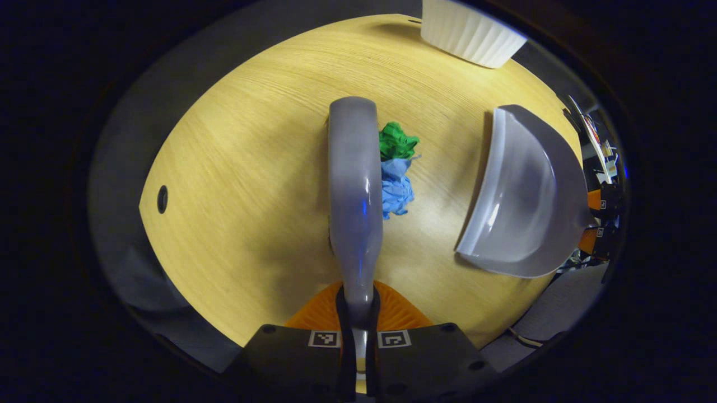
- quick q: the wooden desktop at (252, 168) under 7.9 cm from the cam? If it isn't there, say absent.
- no
